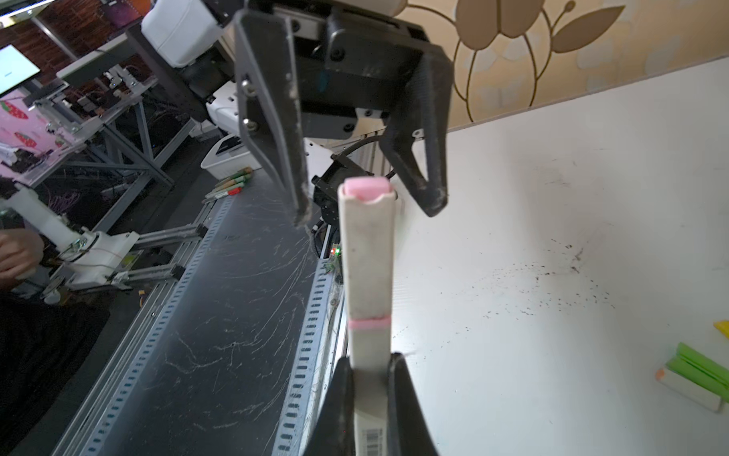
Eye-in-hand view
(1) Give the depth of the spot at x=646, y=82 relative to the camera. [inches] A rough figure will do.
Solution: 19 inches
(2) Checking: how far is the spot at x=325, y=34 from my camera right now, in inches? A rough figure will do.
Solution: 5 inches
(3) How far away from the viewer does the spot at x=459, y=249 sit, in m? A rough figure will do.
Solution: 0.42 metres
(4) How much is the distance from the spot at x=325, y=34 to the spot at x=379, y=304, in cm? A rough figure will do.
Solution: 13 centimetres
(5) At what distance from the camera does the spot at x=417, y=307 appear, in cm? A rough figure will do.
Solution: 40 centimetres
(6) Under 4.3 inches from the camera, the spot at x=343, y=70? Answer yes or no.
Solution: no
